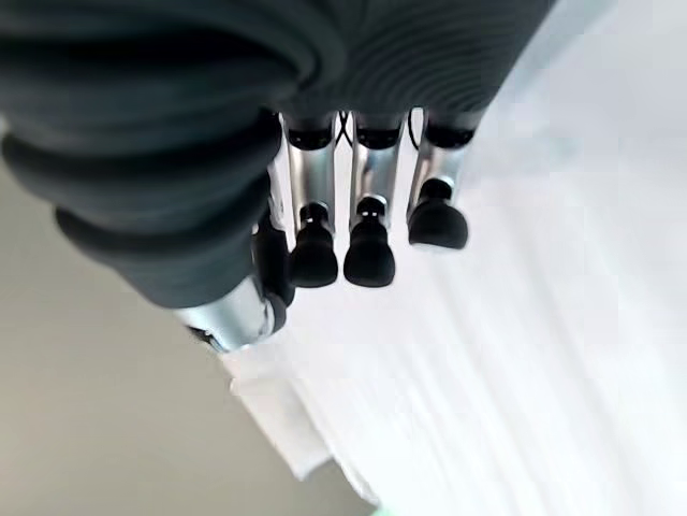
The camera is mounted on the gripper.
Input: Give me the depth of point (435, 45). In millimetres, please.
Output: 61
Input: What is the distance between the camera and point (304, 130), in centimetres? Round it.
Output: 11
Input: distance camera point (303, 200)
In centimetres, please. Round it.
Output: 13
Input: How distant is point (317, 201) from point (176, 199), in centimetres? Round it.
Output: 8
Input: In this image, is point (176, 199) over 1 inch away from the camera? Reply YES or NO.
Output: YES
